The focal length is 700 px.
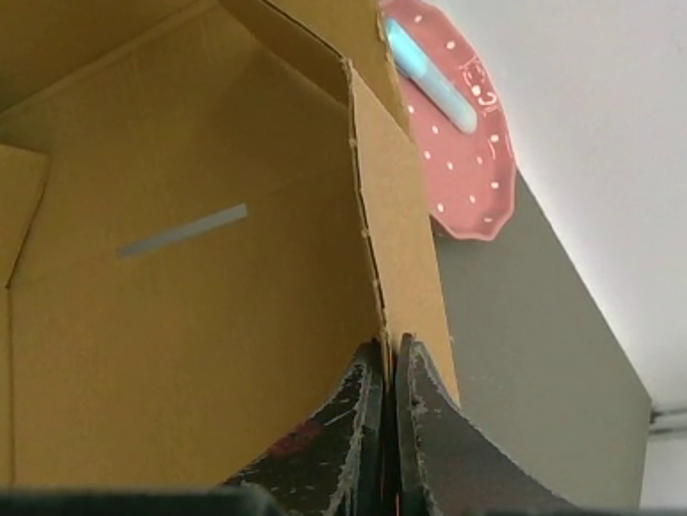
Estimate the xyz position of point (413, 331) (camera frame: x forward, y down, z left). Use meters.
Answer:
(0.143, 0.015, -0.015)

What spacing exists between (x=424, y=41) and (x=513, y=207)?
0.151 meters

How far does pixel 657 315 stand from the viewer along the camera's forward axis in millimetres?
719

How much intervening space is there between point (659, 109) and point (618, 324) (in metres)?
0.248

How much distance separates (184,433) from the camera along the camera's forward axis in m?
0.209

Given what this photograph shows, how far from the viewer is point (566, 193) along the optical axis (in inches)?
26.63

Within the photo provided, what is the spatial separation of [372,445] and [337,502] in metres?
0.022

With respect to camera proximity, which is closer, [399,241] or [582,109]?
[399,241]

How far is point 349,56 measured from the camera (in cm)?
18.7

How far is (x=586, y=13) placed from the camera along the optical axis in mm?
570

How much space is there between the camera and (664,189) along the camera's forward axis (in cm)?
63.3

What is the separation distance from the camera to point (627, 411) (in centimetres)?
70.0

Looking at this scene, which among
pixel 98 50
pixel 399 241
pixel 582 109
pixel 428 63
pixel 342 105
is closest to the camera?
pixel 399 241

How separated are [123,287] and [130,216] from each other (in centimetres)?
2.3

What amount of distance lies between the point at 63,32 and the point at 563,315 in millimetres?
523

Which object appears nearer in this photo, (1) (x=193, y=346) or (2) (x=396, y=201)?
(2) (x=396, y=201)

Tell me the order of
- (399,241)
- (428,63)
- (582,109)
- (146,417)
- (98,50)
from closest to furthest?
(399,241) < (146,417) < (98,50) < (428,63) < (582,109)

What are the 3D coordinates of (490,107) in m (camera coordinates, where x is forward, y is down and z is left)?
(0.592, -0.129, -0.127)

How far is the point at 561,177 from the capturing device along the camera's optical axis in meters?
0.668

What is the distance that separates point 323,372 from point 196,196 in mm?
69

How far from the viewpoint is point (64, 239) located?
0.246 m

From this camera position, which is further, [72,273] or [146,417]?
[72,273]

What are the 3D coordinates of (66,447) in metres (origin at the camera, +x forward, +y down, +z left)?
(0.233, 0.061, 0.089)
